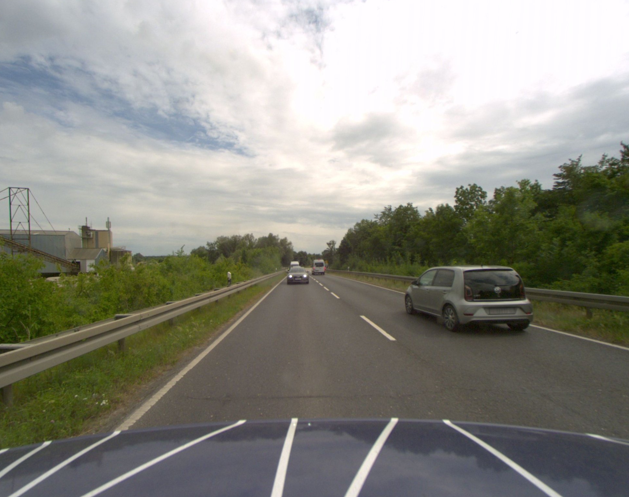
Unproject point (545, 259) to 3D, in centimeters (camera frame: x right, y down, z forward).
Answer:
(919, 50, 1248)

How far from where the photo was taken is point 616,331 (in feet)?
20.1

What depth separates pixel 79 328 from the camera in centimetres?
628

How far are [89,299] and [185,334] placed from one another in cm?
443

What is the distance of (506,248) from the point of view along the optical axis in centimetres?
1660

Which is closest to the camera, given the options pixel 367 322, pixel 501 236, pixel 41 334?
pixel 41 334

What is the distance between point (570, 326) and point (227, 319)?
759 centimetres

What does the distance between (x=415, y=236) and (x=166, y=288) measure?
35.3 meters

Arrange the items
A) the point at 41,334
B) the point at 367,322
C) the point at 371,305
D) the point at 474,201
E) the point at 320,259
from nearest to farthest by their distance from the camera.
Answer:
the point at 41,334 < the point at 367,322 < the point at 371,305 < the point at 474,201 < the point at 320,259

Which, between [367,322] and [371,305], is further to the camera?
[371,305]

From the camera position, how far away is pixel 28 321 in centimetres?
452

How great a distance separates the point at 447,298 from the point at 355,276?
1005 inches

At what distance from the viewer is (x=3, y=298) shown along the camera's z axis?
166 inches

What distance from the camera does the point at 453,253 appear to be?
30830 millimetres

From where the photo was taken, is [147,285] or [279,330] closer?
[279,330]

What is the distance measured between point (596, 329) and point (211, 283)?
1533 cm

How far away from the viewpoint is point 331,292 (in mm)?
17604

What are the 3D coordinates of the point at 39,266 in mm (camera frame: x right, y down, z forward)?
(-5201, 335, 5227)

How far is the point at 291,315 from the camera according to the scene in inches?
386

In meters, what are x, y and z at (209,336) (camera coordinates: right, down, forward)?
(-2.44, 2.04, 6.54)

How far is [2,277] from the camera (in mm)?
4689

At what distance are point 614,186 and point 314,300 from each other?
70.7 ft
